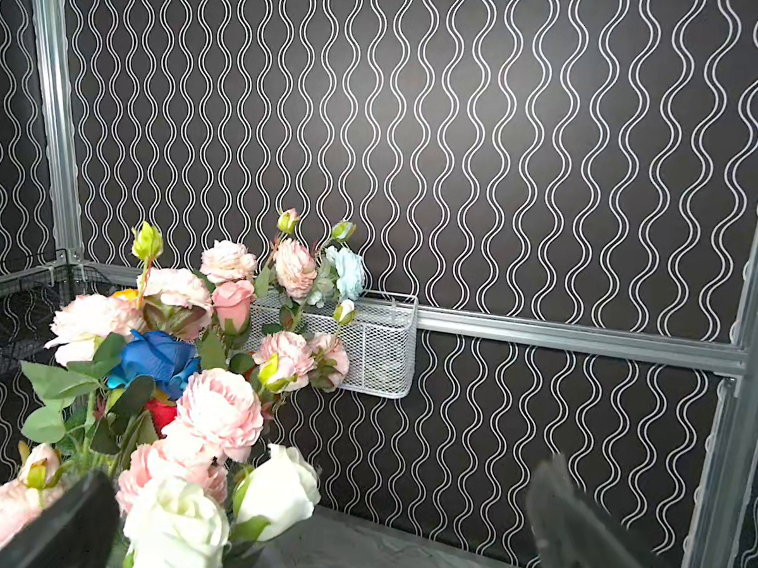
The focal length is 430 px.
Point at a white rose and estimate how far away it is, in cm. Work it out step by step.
Pixel: (283, 484)
Edges: (249, 475), (310, 516)
Size in the image = √((310 - 249)² + (516 - 475)²) = 73 px
True size ≈ 4.6 cm
Depth = focal length · true size / size in the image = 430 · 4.6 / 73 = 27.1 cm
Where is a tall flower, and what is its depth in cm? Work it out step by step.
Pixel: (291, 257)
Edges: (277, 246), (311, 288)
Size in the image = √((311 - 277)² + (288 - 246)²) = 54 px
True size ≈ 6.9 cm
Depth = focal length · true size / size in the image = 430 · 6.9 / 54 = 54.9 cm
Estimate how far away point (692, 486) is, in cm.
62.5
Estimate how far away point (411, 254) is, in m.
0.722
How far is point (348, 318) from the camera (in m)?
0.562
